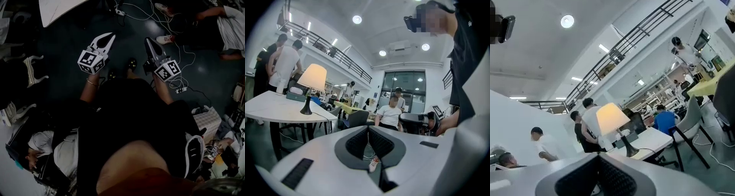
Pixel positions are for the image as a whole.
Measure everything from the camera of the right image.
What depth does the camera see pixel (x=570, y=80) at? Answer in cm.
roughly 564.4 centimetres
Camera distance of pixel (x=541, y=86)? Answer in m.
roughly 5.121 metres
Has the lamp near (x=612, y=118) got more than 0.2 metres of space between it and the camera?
yes
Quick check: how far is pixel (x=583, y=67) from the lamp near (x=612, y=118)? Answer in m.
roughly 5.408 metres
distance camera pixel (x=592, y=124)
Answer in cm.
roughly 152.2 centimetres
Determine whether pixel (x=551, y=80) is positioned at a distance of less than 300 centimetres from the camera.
no
